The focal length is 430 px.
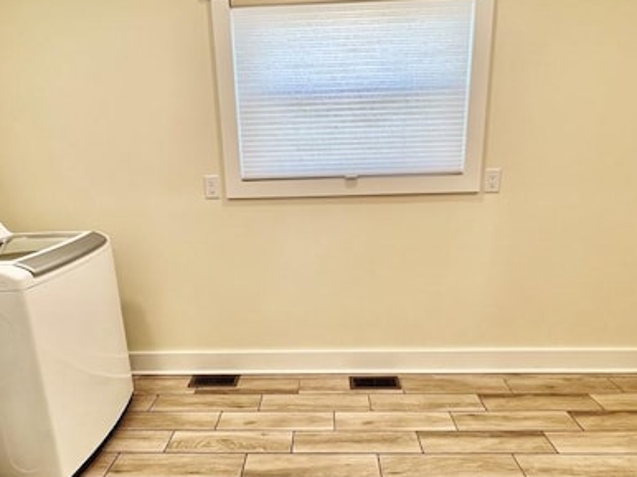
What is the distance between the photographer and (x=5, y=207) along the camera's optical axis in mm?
2211

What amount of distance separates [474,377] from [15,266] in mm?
2184

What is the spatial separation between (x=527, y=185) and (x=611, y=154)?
0.41 m

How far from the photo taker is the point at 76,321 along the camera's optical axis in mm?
1643

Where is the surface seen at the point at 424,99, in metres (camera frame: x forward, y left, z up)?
(2.08, -0.51, 0.65)

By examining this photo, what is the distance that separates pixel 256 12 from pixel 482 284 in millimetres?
1752

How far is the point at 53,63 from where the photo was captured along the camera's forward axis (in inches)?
81.4

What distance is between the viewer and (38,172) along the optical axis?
2173mm

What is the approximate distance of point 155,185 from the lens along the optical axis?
219cm

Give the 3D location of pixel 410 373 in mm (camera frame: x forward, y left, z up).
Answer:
(2362, -510, -762)

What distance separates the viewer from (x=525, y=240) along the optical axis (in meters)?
2.21

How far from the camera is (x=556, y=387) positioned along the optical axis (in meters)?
2.22

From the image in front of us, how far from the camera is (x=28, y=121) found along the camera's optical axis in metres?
2.12

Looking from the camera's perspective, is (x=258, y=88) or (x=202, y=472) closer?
(x=202, y=472)

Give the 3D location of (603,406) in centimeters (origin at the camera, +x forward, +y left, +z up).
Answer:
(204, -137, -82)

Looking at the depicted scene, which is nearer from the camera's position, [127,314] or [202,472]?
[202,472]

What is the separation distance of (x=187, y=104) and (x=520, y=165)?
65.3 inches

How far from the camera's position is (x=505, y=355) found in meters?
2.34

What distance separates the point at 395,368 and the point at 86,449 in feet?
5.04

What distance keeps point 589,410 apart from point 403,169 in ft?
4.78
